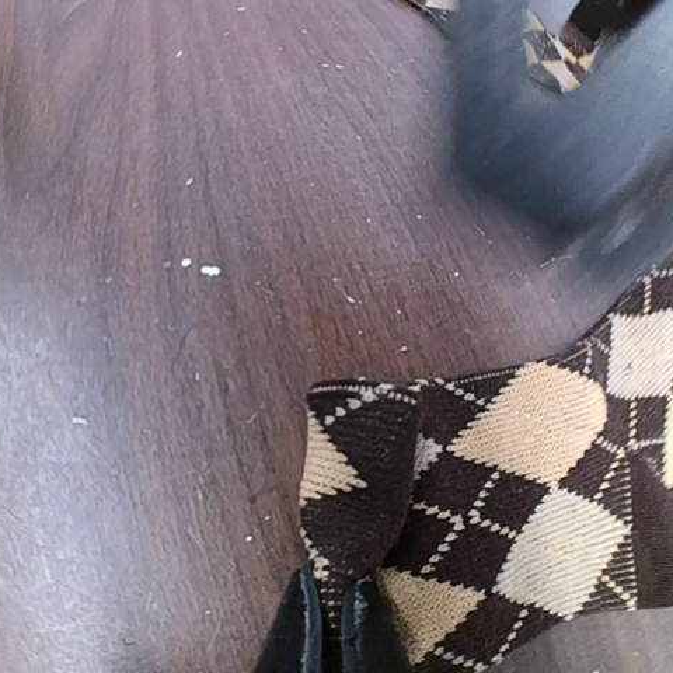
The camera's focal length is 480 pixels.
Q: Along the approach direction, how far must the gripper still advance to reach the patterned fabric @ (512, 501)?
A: about 22 millimetres
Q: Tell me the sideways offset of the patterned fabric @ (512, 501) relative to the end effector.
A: right by 46 millimetres
